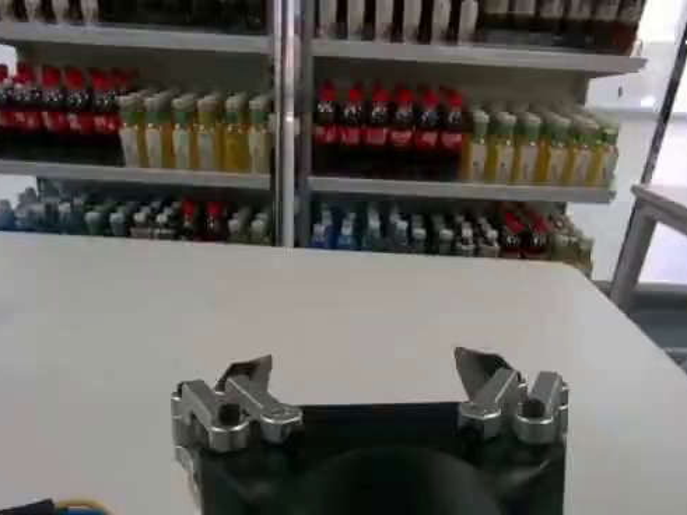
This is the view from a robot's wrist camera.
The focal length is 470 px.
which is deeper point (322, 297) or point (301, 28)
point (301, 28)
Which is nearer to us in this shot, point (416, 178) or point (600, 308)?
point (600, 308)
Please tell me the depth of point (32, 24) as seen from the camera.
48.1 in
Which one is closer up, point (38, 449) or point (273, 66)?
point (38, 449)
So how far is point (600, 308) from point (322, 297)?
13.1 in
